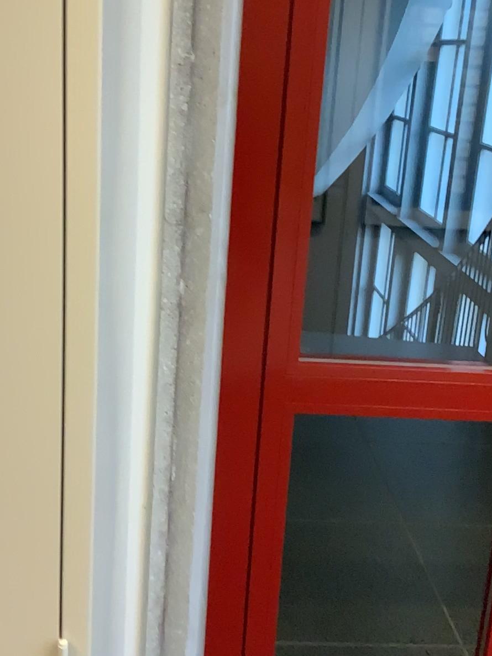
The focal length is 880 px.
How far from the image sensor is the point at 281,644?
251cm

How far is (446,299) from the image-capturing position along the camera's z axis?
4.34 metres

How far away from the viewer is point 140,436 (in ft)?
4.77

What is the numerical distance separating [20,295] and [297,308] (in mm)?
767

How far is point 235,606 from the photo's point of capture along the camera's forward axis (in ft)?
5.33

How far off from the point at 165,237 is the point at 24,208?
1.81 feet

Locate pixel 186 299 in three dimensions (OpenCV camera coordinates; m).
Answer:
(-0.09, -0.04, 1.37)

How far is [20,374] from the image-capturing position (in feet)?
2.79

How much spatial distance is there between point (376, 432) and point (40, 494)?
3.09 metres

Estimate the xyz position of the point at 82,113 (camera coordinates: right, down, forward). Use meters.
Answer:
(-0.14, -0.19, 0.77)

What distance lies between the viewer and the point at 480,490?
11.5 ft

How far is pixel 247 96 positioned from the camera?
1.35m

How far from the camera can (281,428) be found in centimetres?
155

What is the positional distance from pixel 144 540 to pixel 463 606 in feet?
5.06

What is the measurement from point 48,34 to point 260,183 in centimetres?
67

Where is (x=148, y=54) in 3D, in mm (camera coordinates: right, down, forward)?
(-141, -395, 1268)

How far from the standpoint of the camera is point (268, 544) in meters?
1.62
